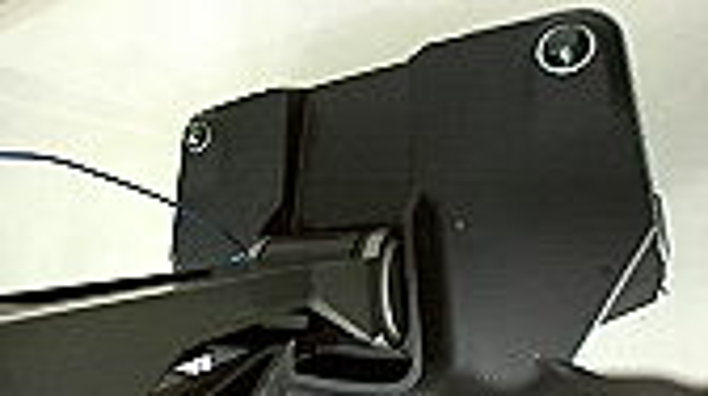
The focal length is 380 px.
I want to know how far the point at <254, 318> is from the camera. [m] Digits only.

0.242

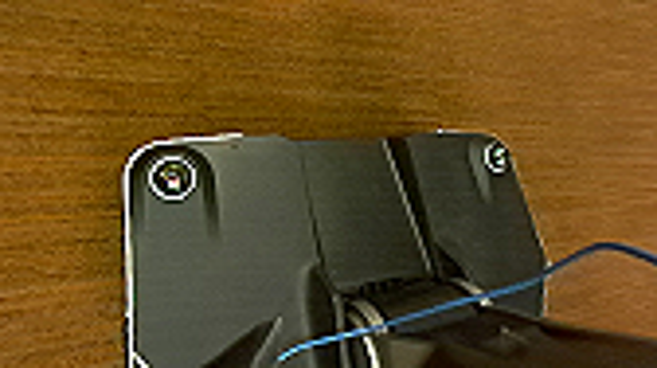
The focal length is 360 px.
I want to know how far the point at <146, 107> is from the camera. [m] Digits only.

0.733

